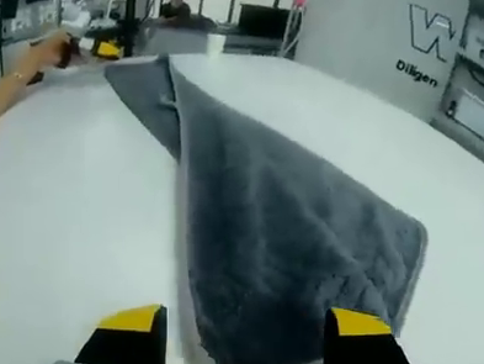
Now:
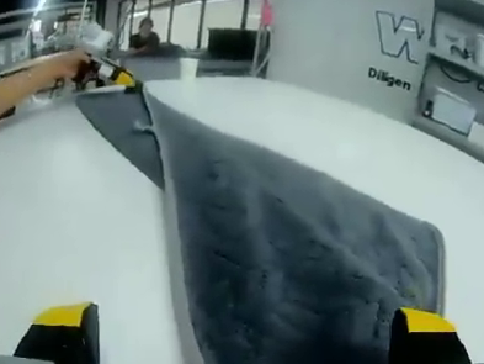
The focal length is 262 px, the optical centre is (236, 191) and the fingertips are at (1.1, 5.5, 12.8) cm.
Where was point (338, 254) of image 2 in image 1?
[319, 233]
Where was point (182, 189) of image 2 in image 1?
[195, 162]
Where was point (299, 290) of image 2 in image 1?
[279, 258]
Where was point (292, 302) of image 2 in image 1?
[272, 267]
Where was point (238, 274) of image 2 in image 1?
[232, 239]
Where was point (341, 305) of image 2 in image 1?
[311, 275]
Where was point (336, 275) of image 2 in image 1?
[313, 250]
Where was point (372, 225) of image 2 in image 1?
[362, 214]
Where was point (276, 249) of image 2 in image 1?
[267, 223]
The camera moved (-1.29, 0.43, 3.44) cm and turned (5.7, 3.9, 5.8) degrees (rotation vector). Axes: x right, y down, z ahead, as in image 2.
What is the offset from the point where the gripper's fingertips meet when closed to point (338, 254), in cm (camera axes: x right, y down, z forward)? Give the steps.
In image 1: (319, 233)
Lens distortion: small
Corrected for the turn = (319, 233) rotated by (-5.7, -3.9, -5.8) degrees = (306, 251)
Disparity in x = 306 - 338 = -32 px
Pixels from centre = 306 - 236 = 70 px
Depth = (focal length * move right - pixels from centre * move ahead) / disparity = (262 * (-1.29) - 70 * 3.44) / (-32) = (-337.98 - 240.8) / (-32) = -578.78 / (-32) = 18.1 cm
Right of the camera ≈ 7.6 cm
Down from the camera ≈ 4.7 cm
From the fingertips = (right, down, depth) - fingertips = (7.6, 4.7, 18.1) - (1.1, 5.5, 12.8) = (6.5, -0.8, 5.3) cm
Would closing now pinch that exact spot? no
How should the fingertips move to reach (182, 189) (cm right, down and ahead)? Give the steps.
In image 1: (195, 162)
Lens distortion: small
Corrected for the turn = (195, 162) rotated by (-5.7, -3.9, -5.8) degrees = (175, 193)
Disparity in x = 175 - 182 = -7 px, too small to triangulate
Estimated depth ≈ 24.2 cm
Right of the camera = (x - centre x) * depth / focal length = (182 - 236) * 24.2 / 262 = -5.0 cm
Down from the camera = (y - centre y) * depth / focal length = (189 - 191) * 24.2 / 262 = -0.2 cm
From the fingertips = (right, down, depth) - fingertips = (-5.0, -0.2, 24.2) - (1.1, 5.5, 12.8) = (-6.1, -5.7, 11.4) cm
Would closing now pinch that exact spot? no
